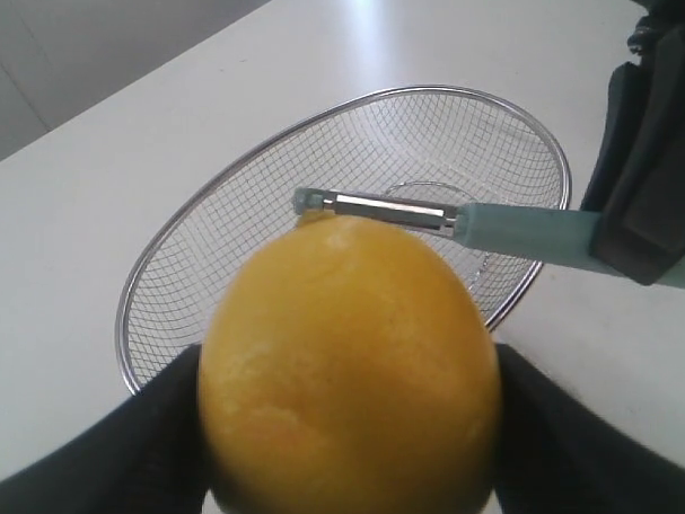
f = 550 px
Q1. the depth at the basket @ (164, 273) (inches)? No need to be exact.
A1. Depth: 15 inches.

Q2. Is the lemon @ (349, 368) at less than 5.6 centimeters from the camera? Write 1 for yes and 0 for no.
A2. 0

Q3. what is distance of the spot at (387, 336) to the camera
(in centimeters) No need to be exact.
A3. I'd say 9 centimeters.

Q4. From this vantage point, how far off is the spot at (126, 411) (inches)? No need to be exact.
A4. The depth is 3 inches.

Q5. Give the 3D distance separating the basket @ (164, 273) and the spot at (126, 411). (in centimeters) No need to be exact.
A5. The distance is about 31 centimeters.

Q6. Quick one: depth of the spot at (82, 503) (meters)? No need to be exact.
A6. Maybe 0.06 meters.

